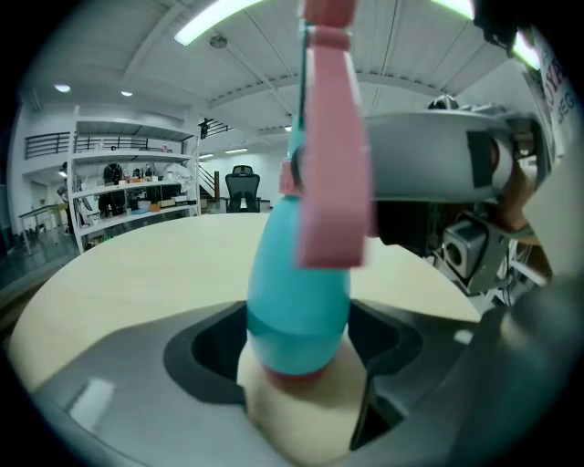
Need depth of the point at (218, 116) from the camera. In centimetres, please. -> 251.9 cm
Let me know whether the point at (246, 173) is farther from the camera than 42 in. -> Yes
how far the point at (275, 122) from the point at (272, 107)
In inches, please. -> 33.8 in
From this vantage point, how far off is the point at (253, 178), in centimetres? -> 197.1 cm
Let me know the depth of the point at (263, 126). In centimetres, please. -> 358.5 cm
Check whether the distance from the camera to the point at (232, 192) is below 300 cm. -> Yes
